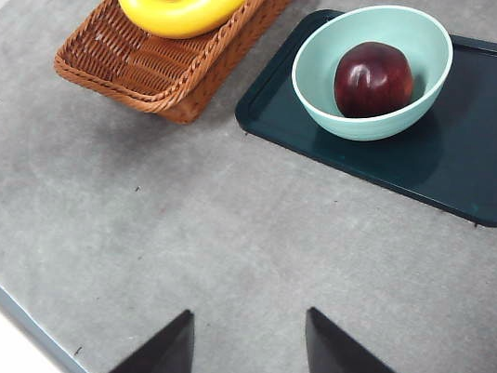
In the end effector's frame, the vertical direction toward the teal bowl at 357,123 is up.
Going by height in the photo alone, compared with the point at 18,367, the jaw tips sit higher.
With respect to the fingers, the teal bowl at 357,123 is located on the right.
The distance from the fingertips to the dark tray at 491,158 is 28.1 centimetres.
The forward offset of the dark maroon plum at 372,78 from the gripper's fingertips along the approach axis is 23.4 centimetres.
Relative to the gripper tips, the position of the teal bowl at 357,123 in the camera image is higher.
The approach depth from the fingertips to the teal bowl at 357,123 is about 20.6 centimetres.
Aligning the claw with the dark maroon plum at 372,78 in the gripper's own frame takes 9.5 centimetres right and 5.8 centimetres up.
